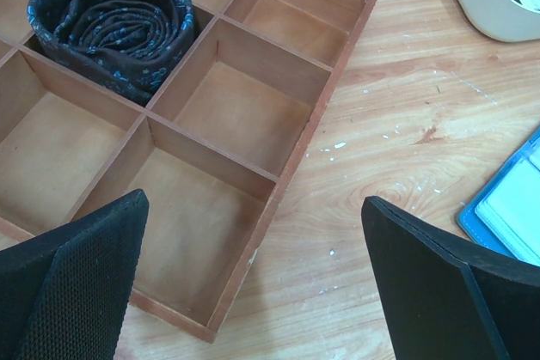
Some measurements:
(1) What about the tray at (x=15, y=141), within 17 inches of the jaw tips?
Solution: yep
